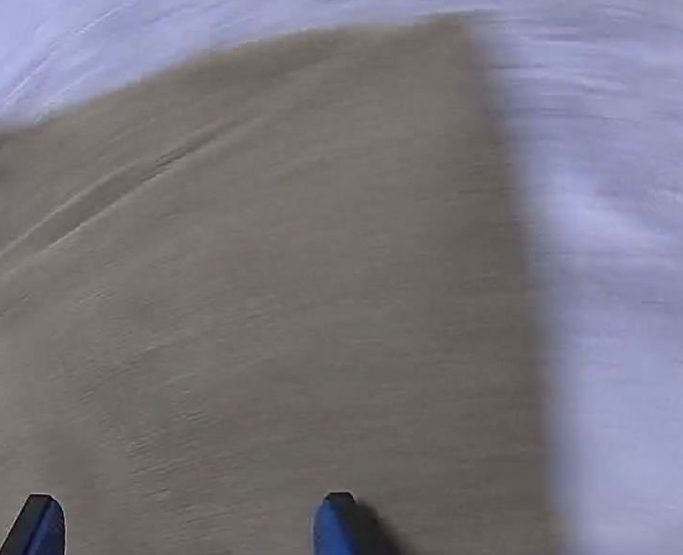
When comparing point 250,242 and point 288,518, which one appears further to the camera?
point 250,242

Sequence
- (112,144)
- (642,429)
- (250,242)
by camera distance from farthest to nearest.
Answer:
(112,144) > (250,242) > (642,429)

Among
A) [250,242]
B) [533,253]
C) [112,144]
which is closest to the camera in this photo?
[533,253]

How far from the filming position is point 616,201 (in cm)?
13.4

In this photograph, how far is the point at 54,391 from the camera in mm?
172

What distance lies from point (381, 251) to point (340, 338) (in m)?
0.024

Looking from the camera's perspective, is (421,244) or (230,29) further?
(230,29)

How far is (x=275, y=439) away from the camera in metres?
0.144

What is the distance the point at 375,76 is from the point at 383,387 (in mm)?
90

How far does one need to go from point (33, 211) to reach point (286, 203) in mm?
106

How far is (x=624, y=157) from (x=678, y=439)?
0.068 m

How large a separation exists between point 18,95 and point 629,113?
0.243m

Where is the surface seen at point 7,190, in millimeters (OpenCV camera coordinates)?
(-132, -39, 208)

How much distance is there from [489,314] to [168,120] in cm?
12.5

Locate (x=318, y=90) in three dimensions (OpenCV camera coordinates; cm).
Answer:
(-0.5, -5.7, 17.4)

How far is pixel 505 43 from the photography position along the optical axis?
159 millimetres

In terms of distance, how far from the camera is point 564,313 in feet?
0.427

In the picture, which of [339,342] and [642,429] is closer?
[642,429]

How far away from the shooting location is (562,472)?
0.389 feet

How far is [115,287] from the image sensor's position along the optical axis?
0.176 metres

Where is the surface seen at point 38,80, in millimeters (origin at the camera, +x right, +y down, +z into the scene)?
(-130, -95, 231)

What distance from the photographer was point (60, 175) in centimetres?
19.9

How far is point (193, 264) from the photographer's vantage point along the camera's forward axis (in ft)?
0.555
